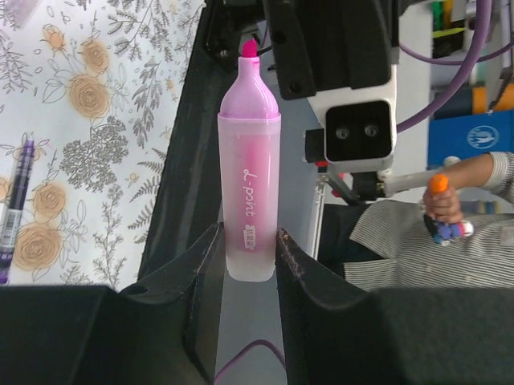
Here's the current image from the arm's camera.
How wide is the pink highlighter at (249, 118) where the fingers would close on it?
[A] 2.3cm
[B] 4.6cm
[A]
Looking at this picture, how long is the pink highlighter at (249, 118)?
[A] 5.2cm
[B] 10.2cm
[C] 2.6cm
[B]
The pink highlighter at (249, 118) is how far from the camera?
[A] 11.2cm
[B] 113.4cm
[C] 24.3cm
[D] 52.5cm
[A]
